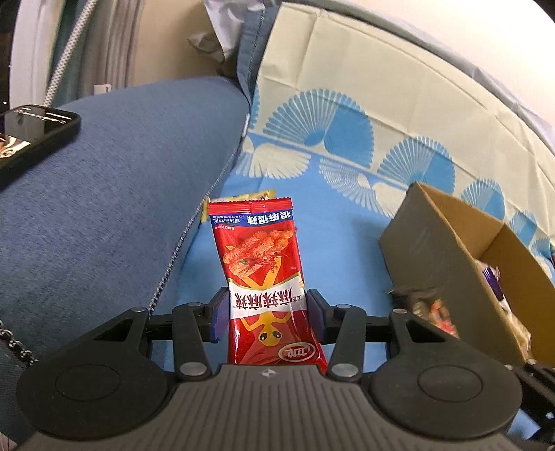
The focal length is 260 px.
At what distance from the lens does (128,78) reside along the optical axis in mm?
696

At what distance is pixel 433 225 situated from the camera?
28.5cm

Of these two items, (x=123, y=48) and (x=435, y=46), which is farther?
(x=123, y=48)

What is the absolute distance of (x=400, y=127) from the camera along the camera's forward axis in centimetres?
57.2

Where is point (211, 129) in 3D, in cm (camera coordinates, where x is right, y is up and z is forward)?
(-7.7, 13.3, 31.5)

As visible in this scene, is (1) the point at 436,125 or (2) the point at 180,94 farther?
(1) the point at 436,125

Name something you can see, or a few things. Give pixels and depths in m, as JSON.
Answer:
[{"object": "red snack packet", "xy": [265, 278], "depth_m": 0.158}, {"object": "blue sheet", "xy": [347, 250], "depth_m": 0.395}]

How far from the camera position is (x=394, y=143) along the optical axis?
590 mm

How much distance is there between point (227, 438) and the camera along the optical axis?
38mm

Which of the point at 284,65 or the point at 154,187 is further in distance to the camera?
the point at 284,65

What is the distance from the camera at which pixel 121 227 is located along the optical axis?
0.139 m

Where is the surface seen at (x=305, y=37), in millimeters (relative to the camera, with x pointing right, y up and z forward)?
(85, 469, 494)

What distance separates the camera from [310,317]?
134 millimetres

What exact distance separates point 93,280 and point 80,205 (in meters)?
0.040

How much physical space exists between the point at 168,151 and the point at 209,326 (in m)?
0.166

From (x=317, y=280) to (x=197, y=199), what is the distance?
7.19 inches

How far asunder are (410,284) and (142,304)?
0.318 metres

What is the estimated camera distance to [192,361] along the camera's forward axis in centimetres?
6.2
